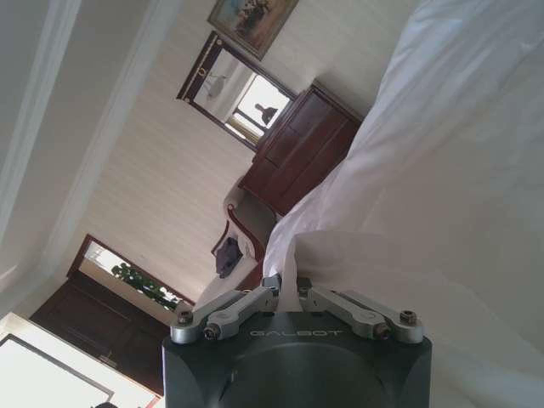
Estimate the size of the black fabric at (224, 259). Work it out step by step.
Actual size ≈ 41.2 cm
Endpoints: (216, 272), (237, 242)
Size in pixels = √((237 − 216)² + (272 − 242)²) = 37 px
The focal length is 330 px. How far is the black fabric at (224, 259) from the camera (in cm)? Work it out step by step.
Depth = focal length × actual size ÷ size in pixels = 330 × 41.2 ÷ 37 = 367.5 cm
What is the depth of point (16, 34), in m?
2.118
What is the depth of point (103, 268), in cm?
479.1
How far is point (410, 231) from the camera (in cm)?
39.9
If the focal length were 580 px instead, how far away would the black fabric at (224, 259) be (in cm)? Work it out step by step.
Depth = focal length × actual size ÷ size in pixels = 580 × 41.2 ÷ 37 = 645.8 cm
